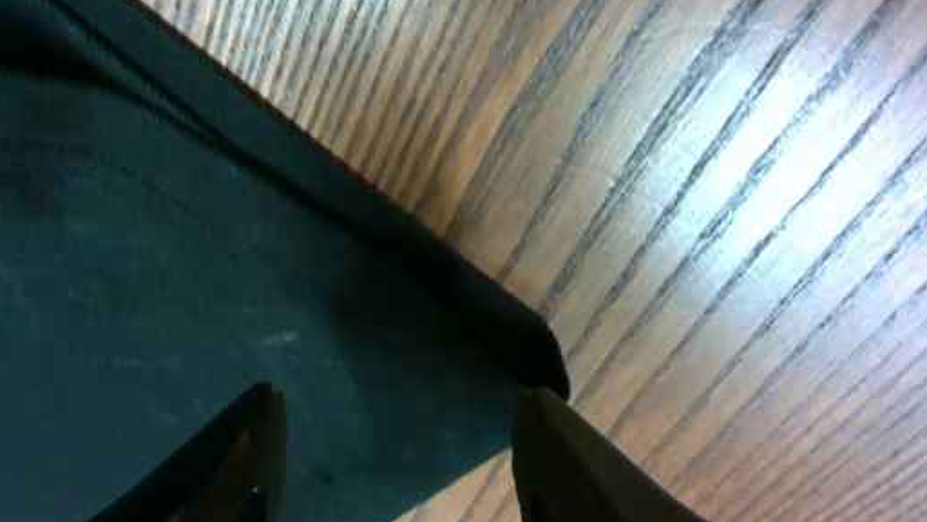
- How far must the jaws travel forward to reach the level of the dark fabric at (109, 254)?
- To be level with the dark fabric at (109, 254), the gripper must still advance 3.6 cm.
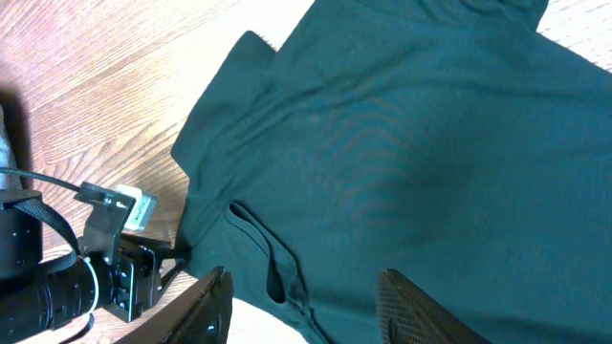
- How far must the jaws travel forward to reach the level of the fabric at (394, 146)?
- To be level with the fabric at (394, 146), the gripper must still advance 22.8 cm.
